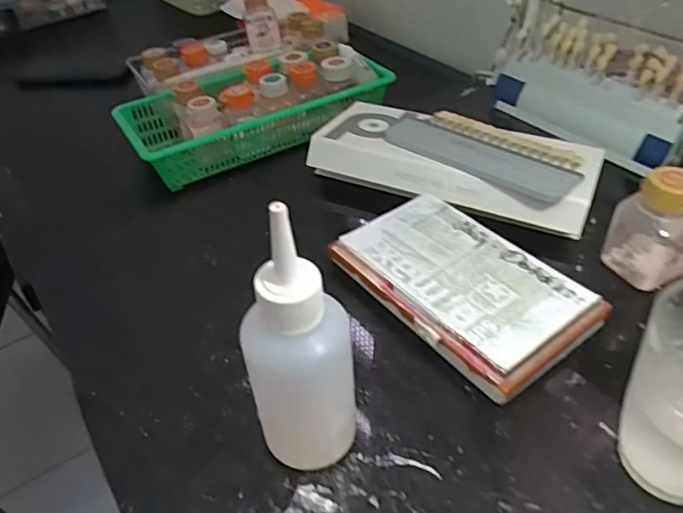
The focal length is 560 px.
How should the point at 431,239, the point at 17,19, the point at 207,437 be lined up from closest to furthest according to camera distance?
the point at 207,437, the point at 431,239, the point at 17,19

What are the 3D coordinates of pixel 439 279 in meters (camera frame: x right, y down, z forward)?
(0.061, 0.014, 0.347)

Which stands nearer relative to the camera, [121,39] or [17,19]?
[17,19]

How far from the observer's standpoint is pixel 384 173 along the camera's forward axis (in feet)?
1.402

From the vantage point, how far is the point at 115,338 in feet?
1.121

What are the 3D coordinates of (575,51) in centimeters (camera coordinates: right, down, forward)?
(20.4, -17.9, 48.9)

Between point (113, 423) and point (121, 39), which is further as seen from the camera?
point (121, 39)

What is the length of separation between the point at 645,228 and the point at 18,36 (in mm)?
988

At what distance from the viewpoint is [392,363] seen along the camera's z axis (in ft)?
1.068

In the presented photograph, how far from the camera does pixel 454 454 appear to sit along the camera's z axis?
282 mm

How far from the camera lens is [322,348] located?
0.778 ft

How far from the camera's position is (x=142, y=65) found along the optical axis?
68.9cm

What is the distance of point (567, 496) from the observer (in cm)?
26.4

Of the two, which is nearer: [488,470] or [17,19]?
[488,470]

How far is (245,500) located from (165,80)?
506 millimetres

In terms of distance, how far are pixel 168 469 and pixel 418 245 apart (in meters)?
0.201

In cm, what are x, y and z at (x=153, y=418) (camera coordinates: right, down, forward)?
(-10.3, 8.9, 30.7)

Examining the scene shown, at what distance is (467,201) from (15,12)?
0.889m

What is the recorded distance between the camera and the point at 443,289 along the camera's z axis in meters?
0.341

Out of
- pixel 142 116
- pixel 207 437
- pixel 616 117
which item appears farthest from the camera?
pixel 142 116

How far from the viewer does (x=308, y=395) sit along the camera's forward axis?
0.244 m

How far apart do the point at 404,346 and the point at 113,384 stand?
0.171 m

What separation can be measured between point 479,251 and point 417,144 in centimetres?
11.1
